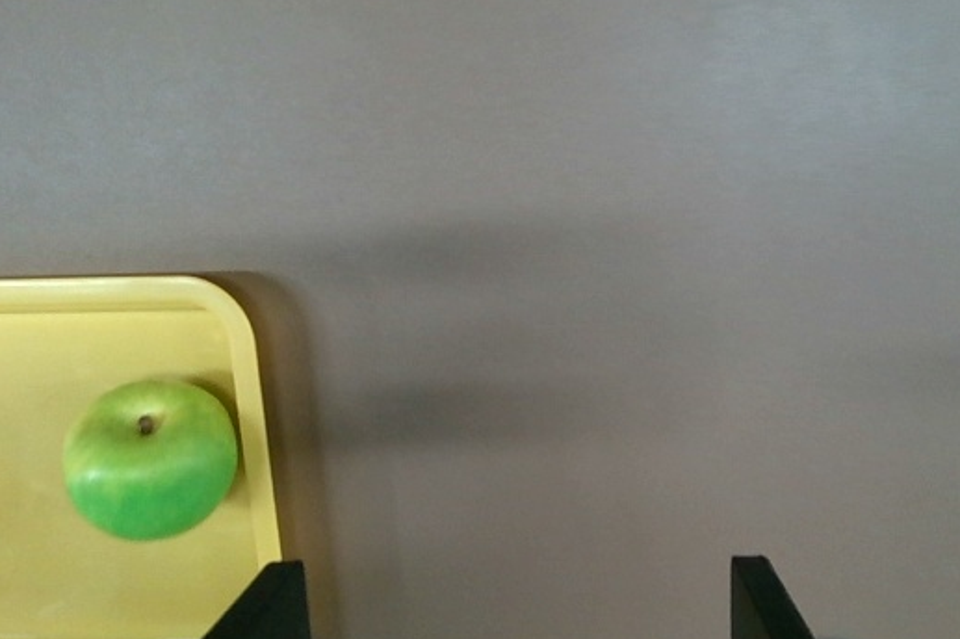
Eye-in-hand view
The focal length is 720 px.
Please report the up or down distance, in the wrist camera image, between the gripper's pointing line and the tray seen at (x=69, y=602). 15.7 cm down
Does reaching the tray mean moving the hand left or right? left
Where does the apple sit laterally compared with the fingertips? 19.2 cm left
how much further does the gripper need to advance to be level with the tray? 27.1 cm
